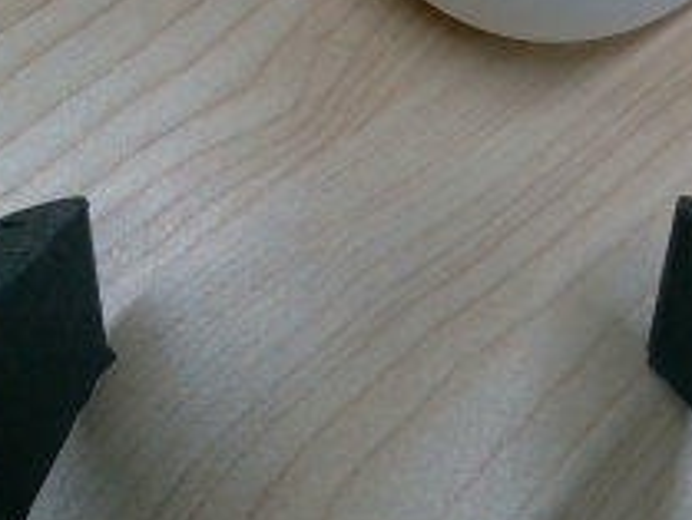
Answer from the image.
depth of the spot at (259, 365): 4.0 inches
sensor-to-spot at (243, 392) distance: 3.9 inches
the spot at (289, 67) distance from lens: 4.8 inches
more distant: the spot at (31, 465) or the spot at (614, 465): the spot at (614, 465)
